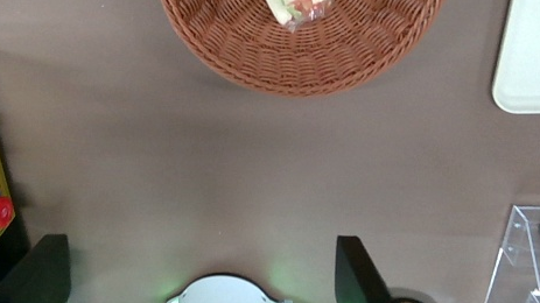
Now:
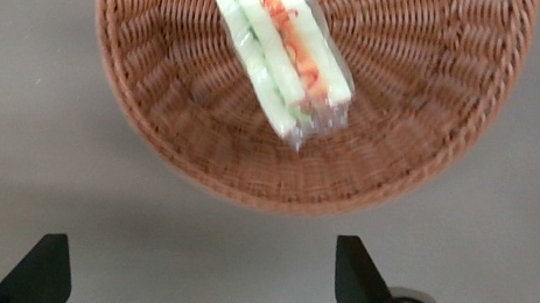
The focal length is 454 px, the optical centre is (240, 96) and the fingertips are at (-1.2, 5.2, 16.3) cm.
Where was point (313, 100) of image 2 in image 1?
[302, 1]
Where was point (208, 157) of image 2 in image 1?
[230, 56]
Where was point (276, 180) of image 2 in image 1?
[280, 72]
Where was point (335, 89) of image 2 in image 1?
out of view
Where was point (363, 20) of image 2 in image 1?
out of view
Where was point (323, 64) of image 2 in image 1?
out of view
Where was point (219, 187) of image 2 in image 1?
[239, 76]
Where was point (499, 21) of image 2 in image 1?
out of view
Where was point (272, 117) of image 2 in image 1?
[276, 13]
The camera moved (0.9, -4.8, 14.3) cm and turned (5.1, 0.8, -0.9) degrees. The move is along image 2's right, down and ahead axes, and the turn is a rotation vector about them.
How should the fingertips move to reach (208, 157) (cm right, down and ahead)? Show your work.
Match in image 1: (230, 56)
Lens distortion: small
With the camera's turn undone = (230, 56) rotated by (-5.1, -0.8, 0.9) degrees = (224, 96)
Parallax in y = 96 − 157 = -61 px
Pixels from centre = 96 − 96 = 0 px
Depth = (focal length × move down − pixels from centre × move ahead) / parallax = (454 × (-4.8) − 0 × 14.3) / (-61) = (-2179.2 − 0) / (-61) = -2179.2 / (-61) = 35.7 cm
Right of the camera = (x − centre x) × depth / focal length = (208 − 240) × 35.7 / 454 = -2.5 cm
Down from the camera = (y − centre y) × depth / focal length = (157 − 96) × 35.7 / 454 = 4.8 cm
From the fingertips = (right, down, depth) − fingertips = (-2.5, 4.8, 35.7) − (-1.2, 5.2, 16.3) = (-1.3, -0.4, 19.4) cm
Between the fingers? no
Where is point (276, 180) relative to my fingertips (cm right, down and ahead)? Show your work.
Match in image 1: (280, 72)
Lens distortion: small
With the camera's turn undone = (280, 72) rotated by (-5.1, -0.8, 0.9) degrees = (274, 113)
Parallax in y = 113 − 180 = -67 px
Pixels from centre = 113 − 96 = 17 px
Depth = (focal length × move down − pixels from centre × move ahead) / parallax = (454 × (-4.8) − 17 × 14.3) / (-67) = (-2179.2 − 243.1) / (-67) = -2422.3 / (-67) = 36.2 cm
Right of the camera = (x − centre x) × depth / focal length = (276 − 240) × 36.2 / 454 = 2.9 cm
Down from the camera = (y − centre y) × depth / focal length = (180 − 96) × 36.2 / 454 = 6.7 cm
From the fingertips = (right, down, depth) − fingertips = (2.9, 6.7, 36.2) − (-1.2, 5.2, 16.3) = (4.1, 1.5, 19.9) cm
Between the fingers? no
